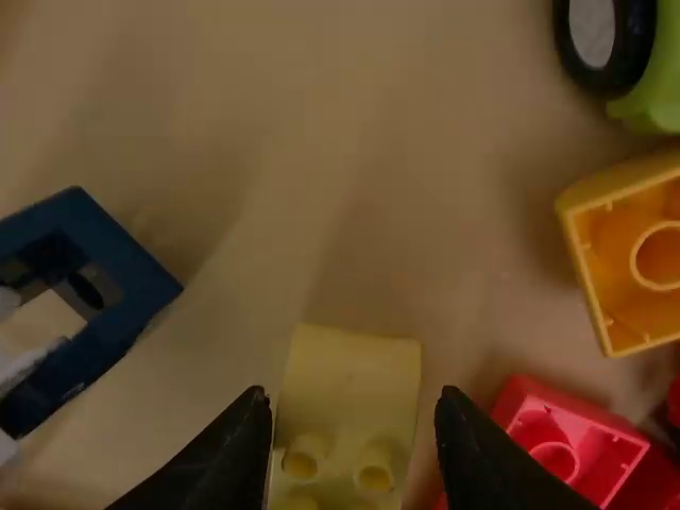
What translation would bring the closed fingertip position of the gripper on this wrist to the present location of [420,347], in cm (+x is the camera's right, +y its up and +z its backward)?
(1.8, 1.2, -1.1)

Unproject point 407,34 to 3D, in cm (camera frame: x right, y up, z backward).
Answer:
(1.3, 5.0, -9.2)

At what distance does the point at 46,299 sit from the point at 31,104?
5.2 centimetres

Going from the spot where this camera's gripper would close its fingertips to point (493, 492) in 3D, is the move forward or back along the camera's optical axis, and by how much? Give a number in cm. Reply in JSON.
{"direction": "back", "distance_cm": 3.4}

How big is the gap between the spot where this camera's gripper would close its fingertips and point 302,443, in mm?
13

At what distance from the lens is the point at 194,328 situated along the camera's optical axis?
0.375 ft

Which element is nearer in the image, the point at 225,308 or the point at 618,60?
the point at 618,60

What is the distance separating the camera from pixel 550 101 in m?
0.092

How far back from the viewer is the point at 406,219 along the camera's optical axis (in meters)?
0.102

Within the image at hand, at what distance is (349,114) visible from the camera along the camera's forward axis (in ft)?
0.318

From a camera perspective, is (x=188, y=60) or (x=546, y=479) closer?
(x=546, y=479)

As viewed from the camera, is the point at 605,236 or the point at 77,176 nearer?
the point at 605,236

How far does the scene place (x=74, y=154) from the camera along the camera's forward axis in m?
0.105

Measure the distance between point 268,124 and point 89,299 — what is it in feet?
0.192

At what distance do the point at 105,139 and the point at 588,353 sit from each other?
13.4cm

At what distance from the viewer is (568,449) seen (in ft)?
0.320

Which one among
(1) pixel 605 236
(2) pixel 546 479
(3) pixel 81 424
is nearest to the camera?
(2) pixel 546 479

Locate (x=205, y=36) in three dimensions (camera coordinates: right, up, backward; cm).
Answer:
(-3.3, 5.2, -9.5)

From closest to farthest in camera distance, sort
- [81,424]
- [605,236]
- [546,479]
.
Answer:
[546,479] → [605,236] → [81,424]

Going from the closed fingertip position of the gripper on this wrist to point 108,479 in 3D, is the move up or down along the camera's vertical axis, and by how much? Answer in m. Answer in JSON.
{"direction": "down", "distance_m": 0.036}

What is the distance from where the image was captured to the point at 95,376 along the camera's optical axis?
0.087 meters

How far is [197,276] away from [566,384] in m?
0.102

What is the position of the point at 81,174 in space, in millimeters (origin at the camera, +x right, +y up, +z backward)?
(-69, 22, -106)

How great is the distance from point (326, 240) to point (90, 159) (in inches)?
2.52

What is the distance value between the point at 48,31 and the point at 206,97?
0.041 metres

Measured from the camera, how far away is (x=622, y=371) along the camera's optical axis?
10.6cm

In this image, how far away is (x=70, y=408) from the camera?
125 mm
